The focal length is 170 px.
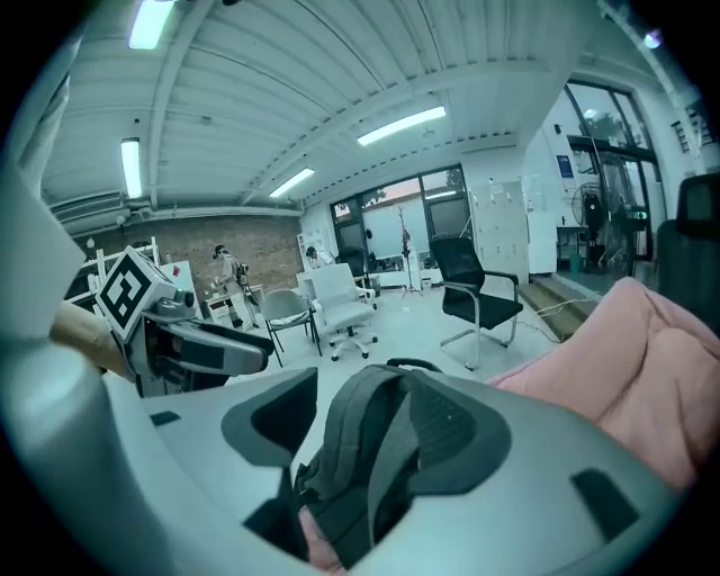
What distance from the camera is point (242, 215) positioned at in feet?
11.720

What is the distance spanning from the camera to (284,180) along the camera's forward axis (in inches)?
127.94

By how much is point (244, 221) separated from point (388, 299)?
402.8cm

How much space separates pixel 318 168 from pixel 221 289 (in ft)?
11.058

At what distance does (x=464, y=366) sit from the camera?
3.935 ft

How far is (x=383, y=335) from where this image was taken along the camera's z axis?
1.998 metres

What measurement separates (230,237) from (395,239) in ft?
13.372

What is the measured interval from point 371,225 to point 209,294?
13.804 ft

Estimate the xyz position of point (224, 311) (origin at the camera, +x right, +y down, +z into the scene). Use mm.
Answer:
(-2644, 461, 2685)

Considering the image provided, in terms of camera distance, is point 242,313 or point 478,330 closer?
point 478,330

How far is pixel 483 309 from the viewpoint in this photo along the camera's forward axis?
1.117 metres

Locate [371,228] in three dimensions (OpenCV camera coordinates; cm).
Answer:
(22.5, -156.4, 443.2)

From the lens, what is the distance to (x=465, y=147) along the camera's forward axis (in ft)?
8.307

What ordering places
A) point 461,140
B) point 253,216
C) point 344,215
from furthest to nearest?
point 344,215, point 253,216, point 461,140

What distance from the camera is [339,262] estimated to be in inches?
120.57

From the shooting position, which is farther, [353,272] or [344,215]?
[344,215]

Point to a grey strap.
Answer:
(389,475)

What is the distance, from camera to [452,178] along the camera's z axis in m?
3.164
